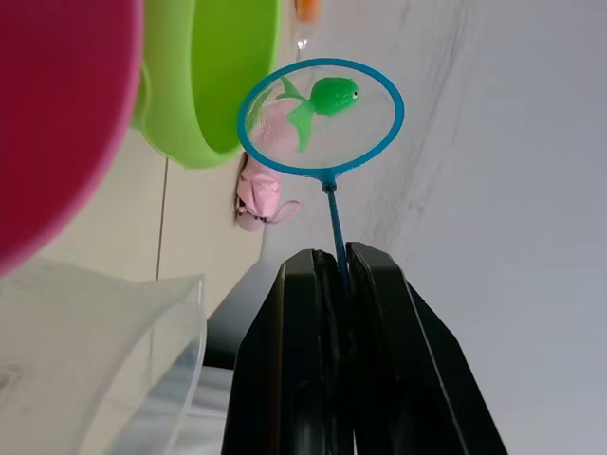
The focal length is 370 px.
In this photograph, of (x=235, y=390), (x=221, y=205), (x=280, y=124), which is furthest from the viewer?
(x=221, y=205)

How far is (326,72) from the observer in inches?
7.17

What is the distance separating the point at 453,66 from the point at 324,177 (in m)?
0.61

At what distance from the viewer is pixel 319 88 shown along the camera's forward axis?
0.581 feet

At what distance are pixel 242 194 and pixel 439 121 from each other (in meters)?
0.40

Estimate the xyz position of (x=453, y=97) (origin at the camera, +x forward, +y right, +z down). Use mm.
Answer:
(663, 272, -232)

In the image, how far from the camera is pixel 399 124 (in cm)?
16.7

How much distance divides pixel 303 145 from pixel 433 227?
643mm

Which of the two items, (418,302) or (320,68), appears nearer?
(418,302)

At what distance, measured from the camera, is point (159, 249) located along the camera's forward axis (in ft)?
1.23

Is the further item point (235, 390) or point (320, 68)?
point (320, 68)

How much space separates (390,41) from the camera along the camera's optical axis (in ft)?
2.12

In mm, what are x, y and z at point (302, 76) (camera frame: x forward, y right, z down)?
(181, 0, -73)

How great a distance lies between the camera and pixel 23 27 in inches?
4.97

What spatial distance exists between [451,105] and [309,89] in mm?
580

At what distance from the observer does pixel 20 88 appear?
12.0cm

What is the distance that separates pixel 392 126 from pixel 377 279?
113 millimetres

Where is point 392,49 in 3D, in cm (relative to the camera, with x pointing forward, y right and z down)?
(65.1, 15.8, -31.2)

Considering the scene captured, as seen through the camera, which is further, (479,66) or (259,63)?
(479,66)

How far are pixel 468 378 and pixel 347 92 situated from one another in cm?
14.5

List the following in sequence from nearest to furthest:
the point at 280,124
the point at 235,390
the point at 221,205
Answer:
the point at 235,390, the point at 280,124, the point at 221,205

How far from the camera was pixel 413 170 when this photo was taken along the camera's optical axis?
719 mm

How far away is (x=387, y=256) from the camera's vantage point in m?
0.08
